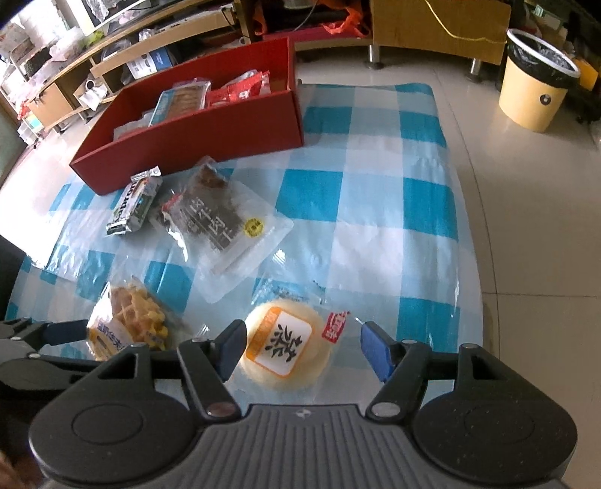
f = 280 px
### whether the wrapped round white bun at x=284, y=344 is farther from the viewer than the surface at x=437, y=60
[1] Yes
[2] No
2

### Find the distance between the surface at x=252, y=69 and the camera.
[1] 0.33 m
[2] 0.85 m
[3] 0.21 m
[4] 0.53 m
1

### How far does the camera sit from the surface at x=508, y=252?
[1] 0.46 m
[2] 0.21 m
1

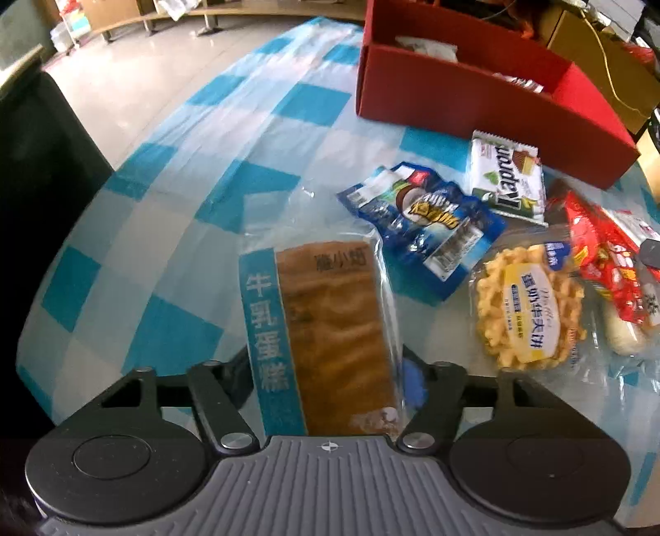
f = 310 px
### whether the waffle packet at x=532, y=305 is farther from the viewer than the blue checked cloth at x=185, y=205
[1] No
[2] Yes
1

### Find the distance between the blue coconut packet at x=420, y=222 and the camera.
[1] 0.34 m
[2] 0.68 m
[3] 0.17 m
3

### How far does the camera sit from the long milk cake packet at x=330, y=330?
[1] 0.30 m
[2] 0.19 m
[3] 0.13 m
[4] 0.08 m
3

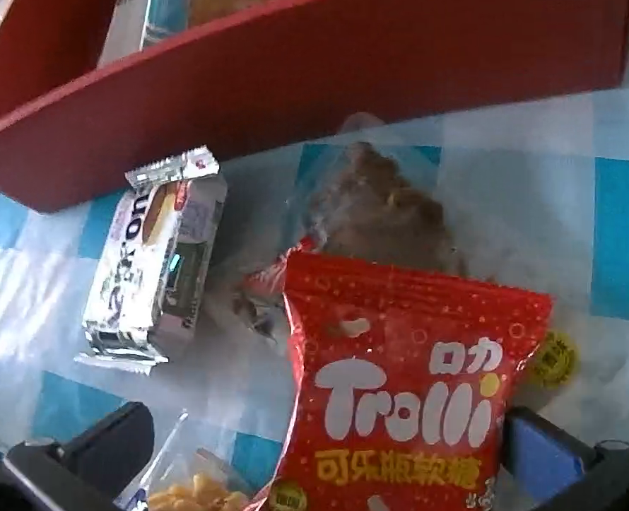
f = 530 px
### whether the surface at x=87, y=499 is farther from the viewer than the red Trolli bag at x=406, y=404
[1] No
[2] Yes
1

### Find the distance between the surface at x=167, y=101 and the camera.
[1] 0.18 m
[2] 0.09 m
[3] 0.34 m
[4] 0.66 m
1

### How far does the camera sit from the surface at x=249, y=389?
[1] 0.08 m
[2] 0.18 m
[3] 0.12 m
2

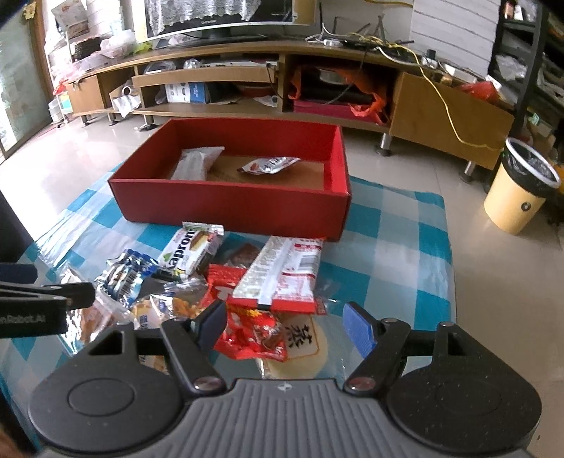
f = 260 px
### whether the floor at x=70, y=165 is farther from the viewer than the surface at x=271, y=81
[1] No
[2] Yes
2

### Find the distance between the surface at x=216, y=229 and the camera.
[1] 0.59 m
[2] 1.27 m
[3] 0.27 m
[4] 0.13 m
3

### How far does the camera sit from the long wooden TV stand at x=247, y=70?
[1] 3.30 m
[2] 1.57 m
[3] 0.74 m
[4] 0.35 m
3

